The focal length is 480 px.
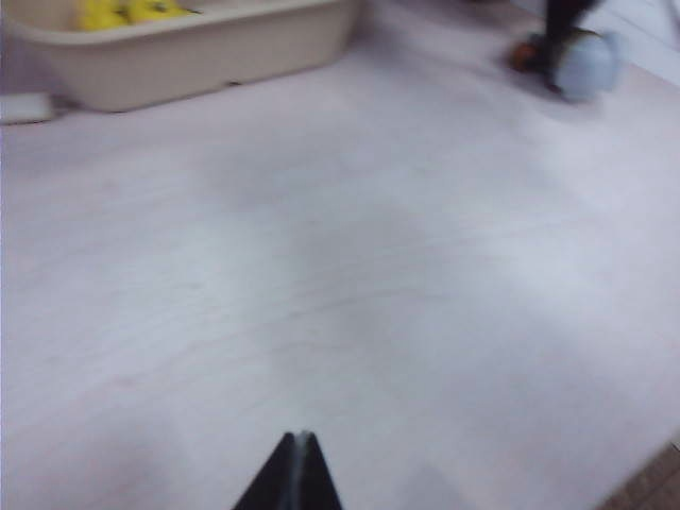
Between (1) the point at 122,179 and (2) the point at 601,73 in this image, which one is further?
(2) the point at 601,73

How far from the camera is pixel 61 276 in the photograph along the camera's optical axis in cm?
17.9

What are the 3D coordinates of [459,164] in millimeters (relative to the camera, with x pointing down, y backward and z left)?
(-45, -237, -54)

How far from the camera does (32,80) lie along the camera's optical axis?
243mm

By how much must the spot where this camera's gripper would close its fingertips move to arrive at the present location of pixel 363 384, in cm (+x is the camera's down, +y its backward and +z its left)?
(0.6, -7.1, -1.4)

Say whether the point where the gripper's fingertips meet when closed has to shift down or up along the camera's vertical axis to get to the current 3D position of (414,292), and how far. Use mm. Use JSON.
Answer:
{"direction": "up", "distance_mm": 24}

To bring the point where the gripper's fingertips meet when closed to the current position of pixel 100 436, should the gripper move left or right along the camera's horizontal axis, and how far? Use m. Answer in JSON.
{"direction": "left", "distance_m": 0.066}

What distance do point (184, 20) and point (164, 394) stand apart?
0.153 metres

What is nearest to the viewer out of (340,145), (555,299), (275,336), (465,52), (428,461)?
(428,461)

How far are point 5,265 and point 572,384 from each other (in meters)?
0.211

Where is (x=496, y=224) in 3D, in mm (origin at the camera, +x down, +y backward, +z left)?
(-14, -216, -66)

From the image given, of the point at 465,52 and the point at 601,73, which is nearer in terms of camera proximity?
the point at 601,73

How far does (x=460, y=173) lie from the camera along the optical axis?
233 millimetres

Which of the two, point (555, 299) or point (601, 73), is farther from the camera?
point (601, 73)

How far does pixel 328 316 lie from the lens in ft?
0.590

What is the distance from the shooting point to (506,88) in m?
0.280

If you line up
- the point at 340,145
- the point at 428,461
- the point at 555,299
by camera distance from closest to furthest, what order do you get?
the point at 428,461 → the point at 555,299 → the point at 340,145

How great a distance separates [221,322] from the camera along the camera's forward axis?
174 millimetres

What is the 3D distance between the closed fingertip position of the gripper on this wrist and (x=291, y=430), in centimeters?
6.2

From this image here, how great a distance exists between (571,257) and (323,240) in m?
0.107

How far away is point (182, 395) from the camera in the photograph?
0.515 feet

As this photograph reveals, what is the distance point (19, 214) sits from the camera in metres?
0.193

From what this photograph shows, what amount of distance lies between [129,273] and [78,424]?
56mm

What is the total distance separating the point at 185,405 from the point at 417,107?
188 millimetres

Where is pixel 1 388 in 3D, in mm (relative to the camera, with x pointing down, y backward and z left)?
(42, -153, 110)

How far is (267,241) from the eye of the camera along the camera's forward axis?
0.197 meters

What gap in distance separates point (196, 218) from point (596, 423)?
0.169m
